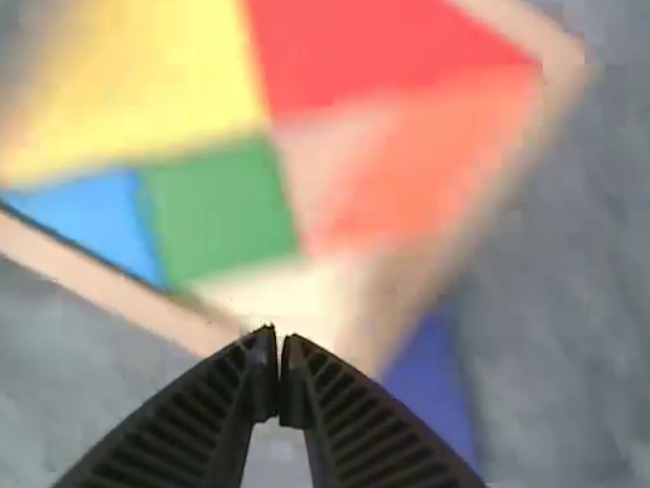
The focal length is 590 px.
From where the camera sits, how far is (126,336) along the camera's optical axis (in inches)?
6.31

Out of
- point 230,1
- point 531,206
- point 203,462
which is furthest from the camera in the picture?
point 531,206

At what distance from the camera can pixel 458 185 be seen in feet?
0.50

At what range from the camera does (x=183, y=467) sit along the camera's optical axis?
8.6 cm

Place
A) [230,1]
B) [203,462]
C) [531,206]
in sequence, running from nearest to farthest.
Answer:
[203,462] → [230,1] → [531,206]

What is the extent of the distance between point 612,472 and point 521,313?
5.8 cm

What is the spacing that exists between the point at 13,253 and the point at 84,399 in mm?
45

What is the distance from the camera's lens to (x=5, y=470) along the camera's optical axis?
164 millimetres

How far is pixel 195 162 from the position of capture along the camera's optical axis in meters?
0.15

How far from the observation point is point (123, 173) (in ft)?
0.48

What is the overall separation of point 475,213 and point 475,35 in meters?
0.04

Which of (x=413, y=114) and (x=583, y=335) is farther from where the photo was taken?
(x=583, y=335)

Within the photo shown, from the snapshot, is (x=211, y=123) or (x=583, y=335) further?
(x=583, y=335)

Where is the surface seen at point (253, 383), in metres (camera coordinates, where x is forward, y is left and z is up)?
(0.109, 0.013, -0.026)

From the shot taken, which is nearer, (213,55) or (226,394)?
(226,394)

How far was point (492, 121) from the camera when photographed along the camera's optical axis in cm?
15.1

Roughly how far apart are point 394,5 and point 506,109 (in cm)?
3.8

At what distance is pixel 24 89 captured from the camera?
14.1 cm

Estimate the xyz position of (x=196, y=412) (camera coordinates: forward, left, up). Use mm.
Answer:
(97, 21, -28)

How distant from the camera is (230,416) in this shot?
9.7 centimetres

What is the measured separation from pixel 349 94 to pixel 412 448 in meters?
0.09

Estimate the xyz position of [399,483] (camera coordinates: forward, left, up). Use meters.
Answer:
(0.085, -0.011, -0.034)
